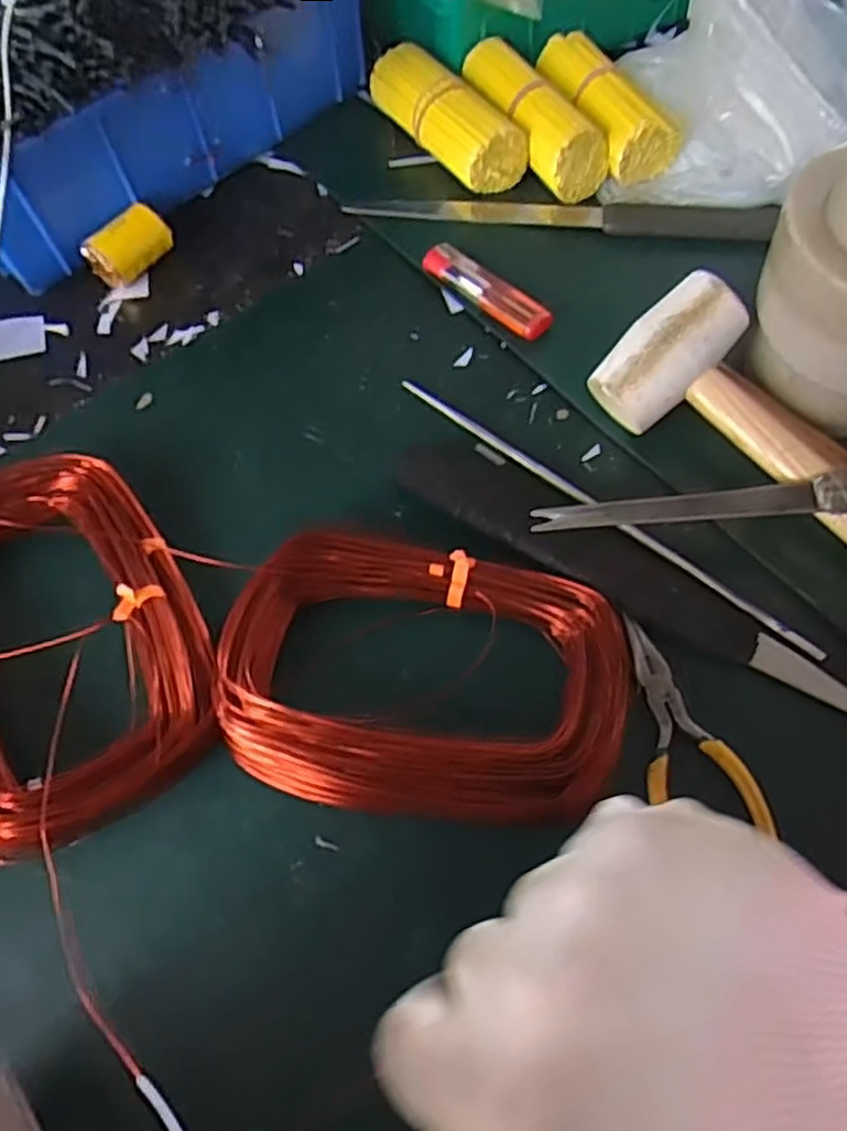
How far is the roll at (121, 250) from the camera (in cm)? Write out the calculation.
Edge pixels: (94, 272), (164, 220)
Actual span ≈ 5.2 cm
Apparent span = √((164 - 94)² + (272 - 220)²) = 87 px
Focal length ≈ 770 px
Distance from the camera = focal length × actual span / apparent span = 770 × 5.2 / 87 = 46.0 cm
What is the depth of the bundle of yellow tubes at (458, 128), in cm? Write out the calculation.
Edge pixels: (379, 57), (519, 181)
Actual span ≈ 12.3 cm
Apparent span = √((519 - 379)² + (181 - 57)²) = 187 px
Distance from the camera = focal length × actual span / apparent span = 770 × 12.3 / 187 = 50.6 cm
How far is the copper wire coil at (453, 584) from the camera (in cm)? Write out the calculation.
Edge pixels: (218, 644), (628, 718)
Actual span ≈ 18.3 cm
Apparent span = √((628 - 218)² + (718 - 644)²) = 417 px
Distance from the camera = focal length × actual span / apparent span = 770 × 18.3 / 417 = 33.8 cm
